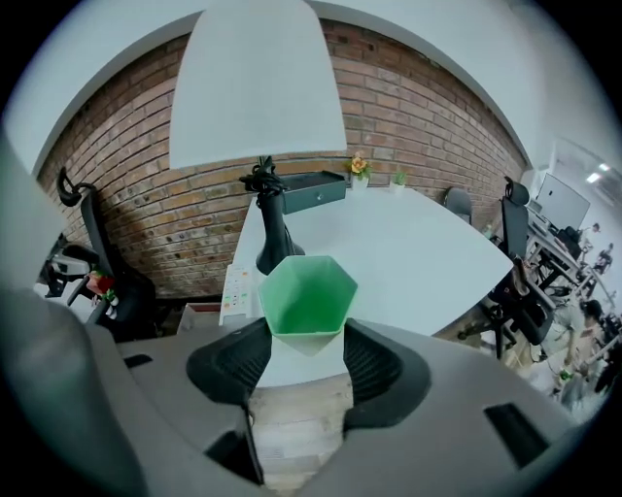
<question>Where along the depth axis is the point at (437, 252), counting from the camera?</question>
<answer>29.8 centimeters</answer>
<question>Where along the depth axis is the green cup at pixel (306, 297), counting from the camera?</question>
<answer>11.7 centimeters</answer>
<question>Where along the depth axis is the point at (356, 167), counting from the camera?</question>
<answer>50.7 centimeters</answer>
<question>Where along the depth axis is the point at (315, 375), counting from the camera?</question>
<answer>14.5 centimeters</answer>
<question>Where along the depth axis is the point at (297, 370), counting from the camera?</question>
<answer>14.9 centimeters</answer>
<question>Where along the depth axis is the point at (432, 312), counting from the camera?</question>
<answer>19.2 centimeters</answer>
